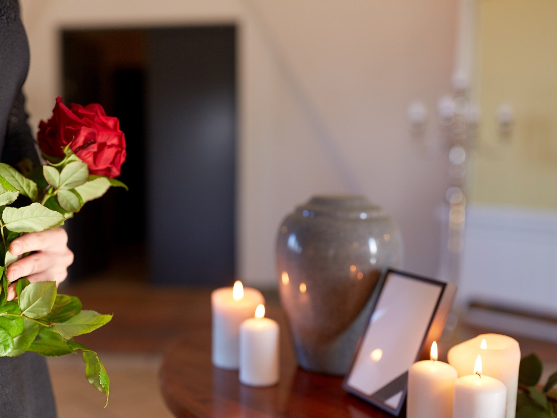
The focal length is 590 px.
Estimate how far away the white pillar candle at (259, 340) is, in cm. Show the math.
Opposite edges: (259, 304), (259, 386)
Physical size ≈ 12.8 cm
Size in pixels = 386 − 304 = 82 px
Distance from the camera = focal length × physical size ÷ size in pixels = 590 × 12.8 ÷ 82 = 92.1 cm
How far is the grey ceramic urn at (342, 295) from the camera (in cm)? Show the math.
Opposite edges: (339, 195), (339, 375)
Physical size ≈ 28.6 cm
Size in pixels = 375 − 195 = 180 px
Distance from the camera = focal length × physical size ÷ size in pixels = 590 × 28.6 ÷ 180 = 93.7 cm
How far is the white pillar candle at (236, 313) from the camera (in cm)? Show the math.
Opposite edges: (249, 287), (217, 367)
Physical size ≈ 14.9 cm
Size in pixels = √((249 − 217)² + (367 − 287)²) = 86 px
Distance from the camera = focal length × physical size ÷ size in pixels = 590 × 14.9 ÷ 86 = 102.2 cm
